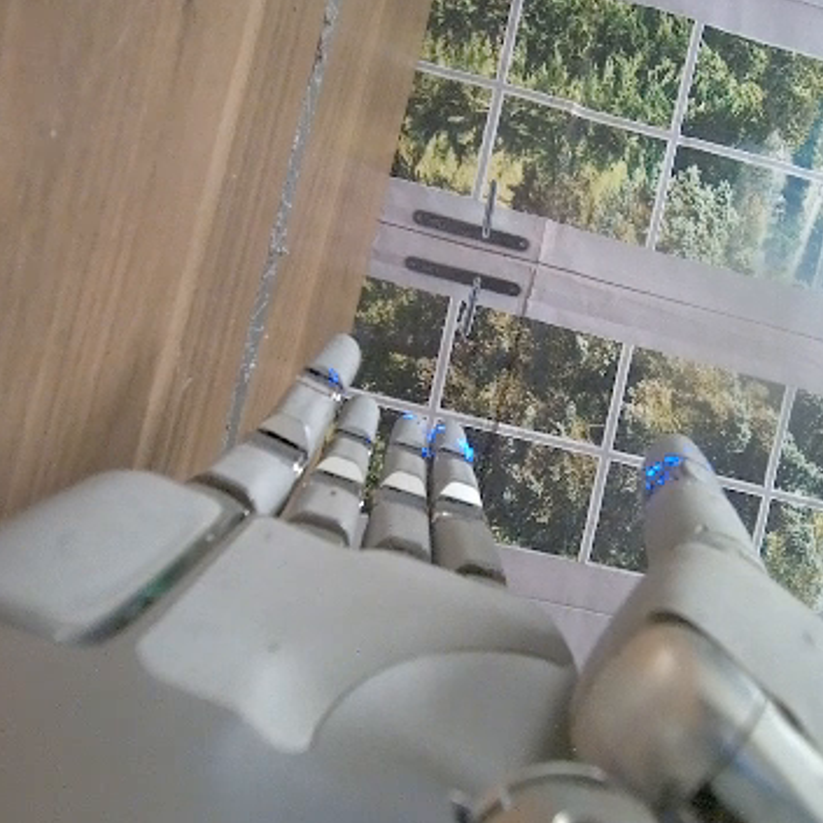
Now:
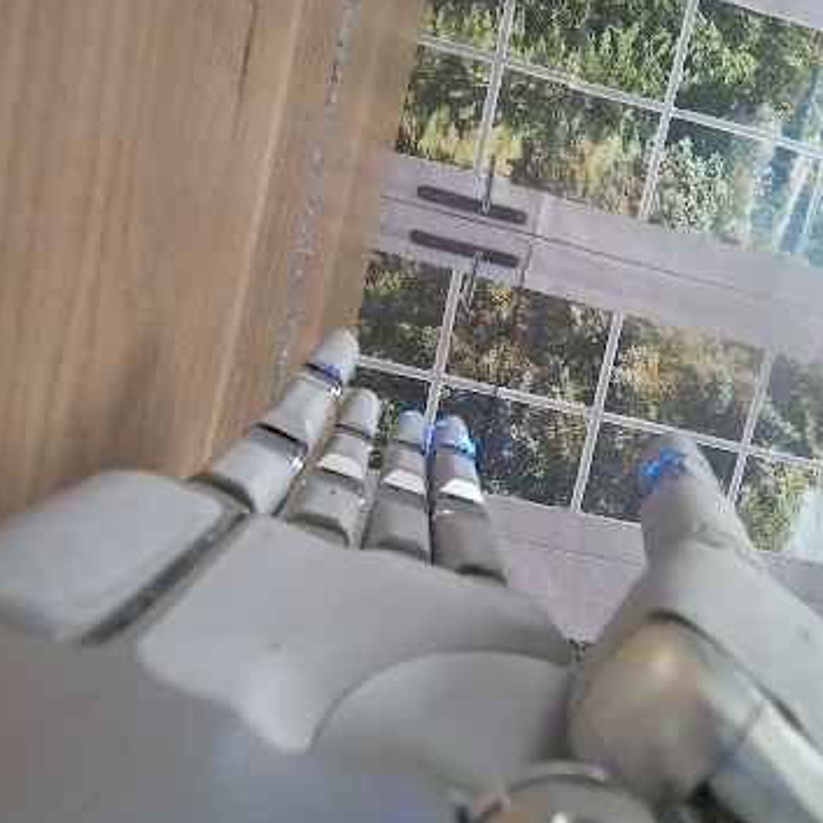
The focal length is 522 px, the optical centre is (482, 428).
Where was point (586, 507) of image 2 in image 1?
[596, 557]
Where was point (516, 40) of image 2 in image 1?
[517, 68]
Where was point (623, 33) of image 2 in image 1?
[627, 62]
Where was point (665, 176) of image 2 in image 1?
[673, 203]
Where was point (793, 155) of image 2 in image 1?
[805, 183]
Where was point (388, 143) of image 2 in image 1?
[382, 166]
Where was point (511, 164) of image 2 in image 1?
[512, 190]
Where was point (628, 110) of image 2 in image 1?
[633, 138]
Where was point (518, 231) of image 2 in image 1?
[521, 259]
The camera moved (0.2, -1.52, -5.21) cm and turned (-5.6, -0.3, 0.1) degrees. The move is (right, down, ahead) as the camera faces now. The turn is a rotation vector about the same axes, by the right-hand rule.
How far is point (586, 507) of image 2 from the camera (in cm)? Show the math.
Match in image 1: (596, 557)
Lens distortion: small, but non-square pixels can throw off triangulation
Depth by eye: about 64.0 cm
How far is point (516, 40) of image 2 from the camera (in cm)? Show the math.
Match in image 1: (517, 68)
Lens distortion: small, but non-square pixels can throw off triangulation
Depth by eye: about 56.7 cm
